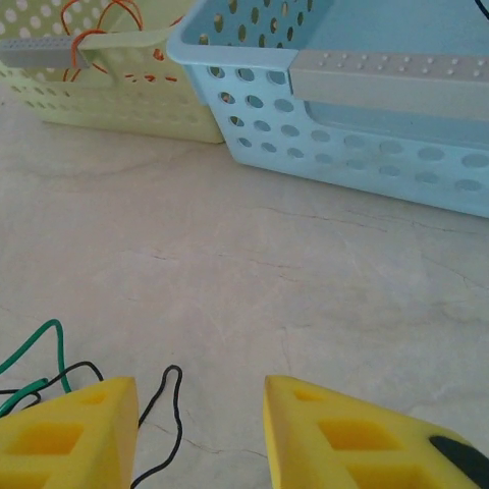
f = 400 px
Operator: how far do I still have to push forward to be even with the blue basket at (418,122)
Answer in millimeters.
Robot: 78 millimeters
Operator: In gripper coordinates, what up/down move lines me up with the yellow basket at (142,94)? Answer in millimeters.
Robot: up: 49 millimeters
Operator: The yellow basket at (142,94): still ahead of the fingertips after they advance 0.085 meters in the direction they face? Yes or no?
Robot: yes
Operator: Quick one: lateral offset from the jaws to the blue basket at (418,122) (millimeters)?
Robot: right: 78 millimeters
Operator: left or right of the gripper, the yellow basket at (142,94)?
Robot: left
